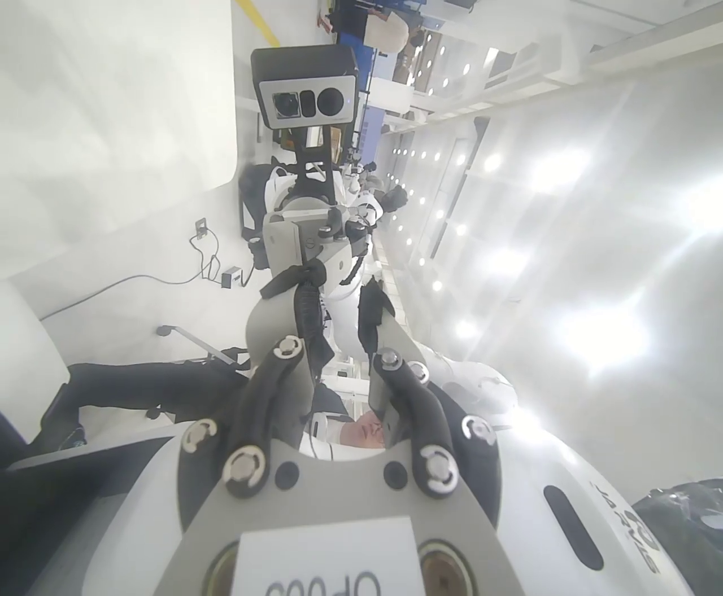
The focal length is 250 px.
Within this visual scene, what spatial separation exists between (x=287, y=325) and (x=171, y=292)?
64.61 inches

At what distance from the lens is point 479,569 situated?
48mm

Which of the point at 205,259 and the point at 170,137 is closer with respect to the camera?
the point at 170,137

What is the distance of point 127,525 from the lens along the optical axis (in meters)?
0.213

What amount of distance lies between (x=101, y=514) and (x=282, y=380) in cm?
58.2

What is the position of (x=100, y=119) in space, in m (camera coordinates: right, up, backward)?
(-0.216, 0.154, -0.219)

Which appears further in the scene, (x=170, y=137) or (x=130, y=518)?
(x=170, y=137)

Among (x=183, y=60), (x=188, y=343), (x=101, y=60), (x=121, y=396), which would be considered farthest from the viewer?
(x=188, y=343)

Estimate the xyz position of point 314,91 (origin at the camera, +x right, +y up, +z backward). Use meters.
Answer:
(-0.021, 0.131, -0.161)

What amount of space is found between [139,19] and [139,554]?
470 mm

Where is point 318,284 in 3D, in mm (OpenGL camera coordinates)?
(-15, 6, -129)

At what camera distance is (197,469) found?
0.064 metres

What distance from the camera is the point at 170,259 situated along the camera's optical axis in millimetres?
1376

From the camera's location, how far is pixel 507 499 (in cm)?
29.1

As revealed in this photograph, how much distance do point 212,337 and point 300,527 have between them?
2285 millimetres

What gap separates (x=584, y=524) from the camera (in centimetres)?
26.9

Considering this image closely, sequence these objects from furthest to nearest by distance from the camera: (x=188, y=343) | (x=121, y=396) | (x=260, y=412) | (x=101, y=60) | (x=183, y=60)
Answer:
(x=188, y=343) > (x=121, y=396) > (x=183, y=60) > (x=101, y=60) > (x=260, y=412)

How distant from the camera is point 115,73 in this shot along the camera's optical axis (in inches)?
8.88

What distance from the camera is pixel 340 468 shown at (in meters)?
0.062

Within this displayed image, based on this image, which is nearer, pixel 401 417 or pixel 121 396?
pixel 401 417

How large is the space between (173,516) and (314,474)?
0.262 m

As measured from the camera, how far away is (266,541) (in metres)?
0.050

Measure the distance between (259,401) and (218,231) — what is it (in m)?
2.044
